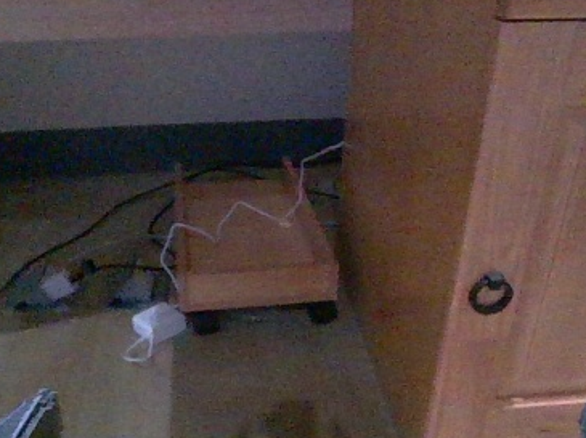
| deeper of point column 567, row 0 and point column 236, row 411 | point column 236, row 411 |
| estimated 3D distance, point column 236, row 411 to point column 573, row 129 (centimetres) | 55.4 |
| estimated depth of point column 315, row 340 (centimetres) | 99.4 |
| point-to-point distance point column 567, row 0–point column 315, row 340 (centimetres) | 63.5 |
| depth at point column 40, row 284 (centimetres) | 112.1 |
